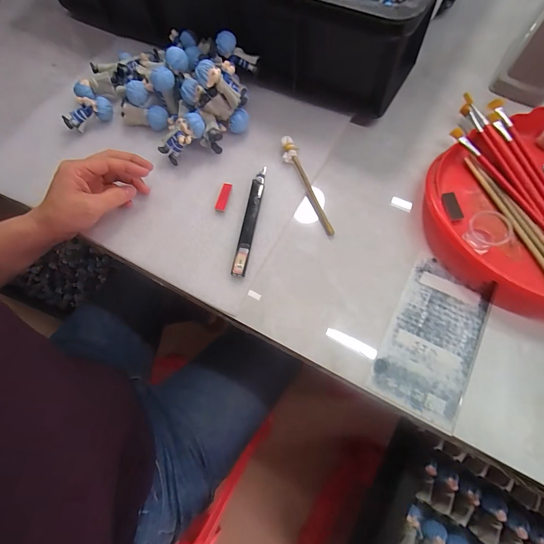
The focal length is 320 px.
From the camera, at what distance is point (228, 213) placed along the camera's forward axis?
1.203ft

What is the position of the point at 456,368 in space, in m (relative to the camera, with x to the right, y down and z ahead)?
(0.169, 0.088, 0.290)

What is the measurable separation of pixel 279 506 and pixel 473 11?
1.255 metres

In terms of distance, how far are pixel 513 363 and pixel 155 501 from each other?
0.419m

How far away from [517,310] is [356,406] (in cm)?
74.3

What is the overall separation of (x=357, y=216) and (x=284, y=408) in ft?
2.723

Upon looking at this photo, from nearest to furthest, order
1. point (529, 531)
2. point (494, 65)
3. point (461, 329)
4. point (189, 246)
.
point (461, 329)
point (189, 246)
point (529, 531)
point (494, 65)

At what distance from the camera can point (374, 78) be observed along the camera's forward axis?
0.366m

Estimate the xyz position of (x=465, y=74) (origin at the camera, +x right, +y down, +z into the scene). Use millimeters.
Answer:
(276, -282, 450)

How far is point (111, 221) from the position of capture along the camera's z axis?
370 mm

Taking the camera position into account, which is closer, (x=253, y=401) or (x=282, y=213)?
(x=282, y=213)

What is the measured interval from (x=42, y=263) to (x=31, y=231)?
100.8cm

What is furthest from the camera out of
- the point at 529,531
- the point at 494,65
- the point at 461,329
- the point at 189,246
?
the point at 494,65

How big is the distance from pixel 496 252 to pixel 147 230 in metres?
0.379

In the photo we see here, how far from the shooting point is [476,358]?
29.2cm

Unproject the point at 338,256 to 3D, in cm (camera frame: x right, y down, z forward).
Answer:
(7.2, -1.7, 34.3)

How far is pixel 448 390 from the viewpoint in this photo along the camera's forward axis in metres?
0.283

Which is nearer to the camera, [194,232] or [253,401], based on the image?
[194,232]

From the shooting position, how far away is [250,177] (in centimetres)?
37.5

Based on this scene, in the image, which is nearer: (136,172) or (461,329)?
(461,329)

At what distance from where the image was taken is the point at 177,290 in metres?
0.343

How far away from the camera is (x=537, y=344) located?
0.964ft

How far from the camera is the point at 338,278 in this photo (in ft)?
1.089
